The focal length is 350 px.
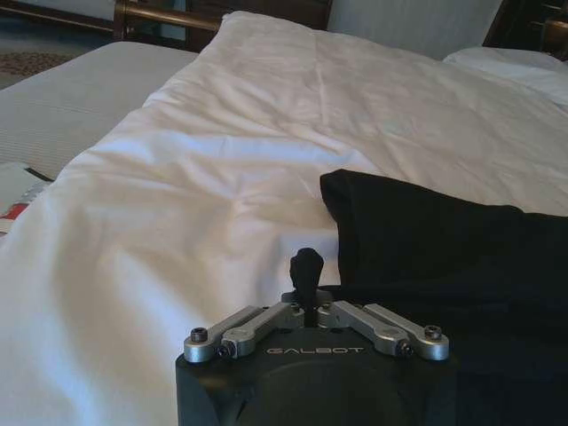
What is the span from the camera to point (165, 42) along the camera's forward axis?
3142 millimetres

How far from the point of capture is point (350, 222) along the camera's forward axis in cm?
32.8

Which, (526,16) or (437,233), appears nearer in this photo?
(437,233)

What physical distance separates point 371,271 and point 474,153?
44.0cm

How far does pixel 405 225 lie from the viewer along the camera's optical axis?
1.068 feet

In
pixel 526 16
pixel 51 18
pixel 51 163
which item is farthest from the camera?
pixel 526 16

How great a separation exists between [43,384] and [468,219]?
0.367 meters

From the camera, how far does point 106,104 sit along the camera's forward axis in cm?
91.3

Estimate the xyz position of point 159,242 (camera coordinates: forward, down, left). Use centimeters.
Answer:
(28.9, 2.0, 10.4)

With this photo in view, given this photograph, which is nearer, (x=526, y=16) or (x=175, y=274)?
(x=175, y=274)

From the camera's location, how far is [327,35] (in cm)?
137.5

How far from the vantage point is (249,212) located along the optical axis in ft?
1.118

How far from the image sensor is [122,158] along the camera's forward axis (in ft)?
1.274

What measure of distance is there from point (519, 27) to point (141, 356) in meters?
4.058

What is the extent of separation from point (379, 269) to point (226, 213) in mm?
150

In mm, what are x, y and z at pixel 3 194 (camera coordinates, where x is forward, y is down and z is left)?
(529, -35, 431)

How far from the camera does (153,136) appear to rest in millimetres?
421
